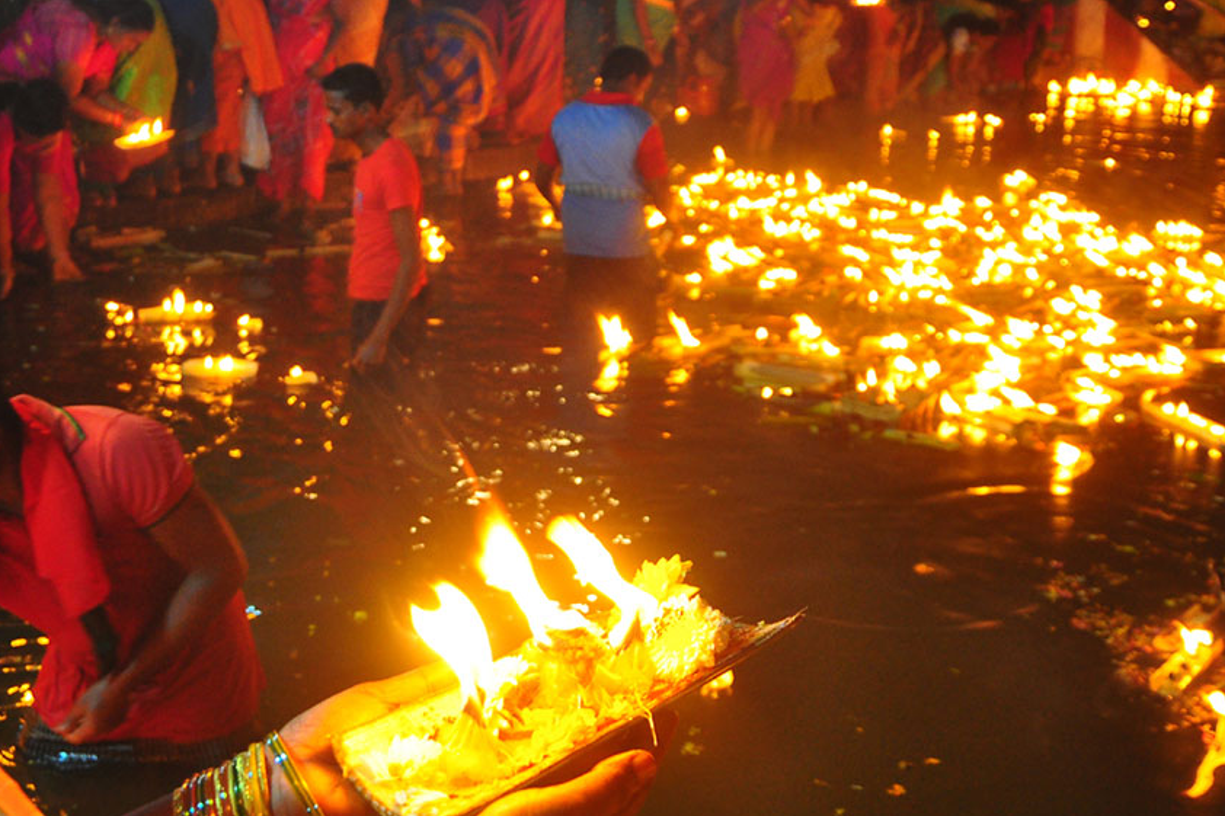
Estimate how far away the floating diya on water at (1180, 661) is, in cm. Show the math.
Endpoints: (1205, 629), (1162, 695)
True span ~ 26.4 cm
Span in the image = sqrt((1205 - 1162)**2 + (695 - 629)**2) = 79 px
Focal length ~ 1400 px
Depth = focal length * true span / span in the image = 1400 * 26.4 / 79 = 467.8 cm
